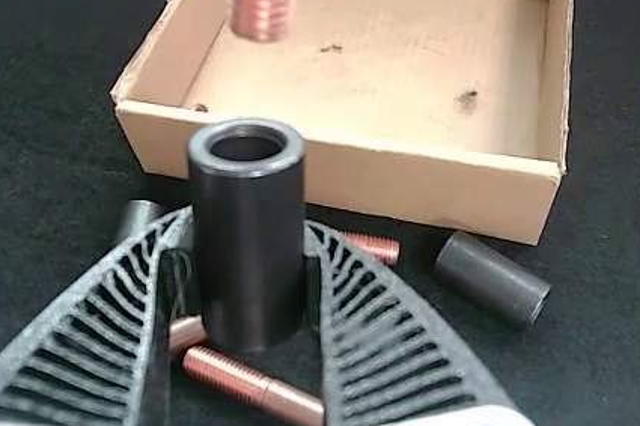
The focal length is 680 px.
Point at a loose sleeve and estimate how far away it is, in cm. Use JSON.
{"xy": [494, 280], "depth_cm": 24.1}
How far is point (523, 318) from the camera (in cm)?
23.3
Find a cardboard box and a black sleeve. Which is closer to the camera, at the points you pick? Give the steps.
Cardboard box: pixel (393, 175), depth ≈ 26.8 cm
Black sleeve: pixel (246, 196), depth ≈ 11.2 cm
Compare the depths: 11.2 < 26.8
Closer to the camera: black sleeve
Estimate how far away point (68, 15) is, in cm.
39.4
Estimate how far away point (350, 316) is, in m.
0.103
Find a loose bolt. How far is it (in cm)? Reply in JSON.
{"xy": [250, 387], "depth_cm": 22.6}
